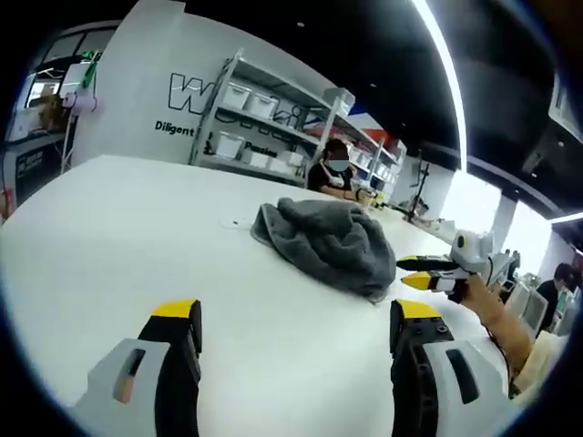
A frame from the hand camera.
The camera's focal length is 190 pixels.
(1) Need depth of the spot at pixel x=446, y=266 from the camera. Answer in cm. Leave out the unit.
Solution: 27.3
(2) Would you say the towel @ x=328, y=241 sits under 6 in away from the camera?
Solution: Nope
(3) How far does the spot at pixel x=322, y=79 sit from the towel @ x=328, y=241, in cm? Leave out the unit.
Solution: 361.0
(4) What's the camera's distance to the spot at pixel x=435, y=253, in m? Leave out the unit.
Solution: 0.752
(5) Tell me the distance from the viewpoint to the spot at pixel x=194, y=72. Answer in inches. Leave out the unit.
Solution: 64.8
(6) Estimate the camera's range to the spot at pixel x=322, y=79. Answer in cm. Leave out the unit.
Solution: 281.1
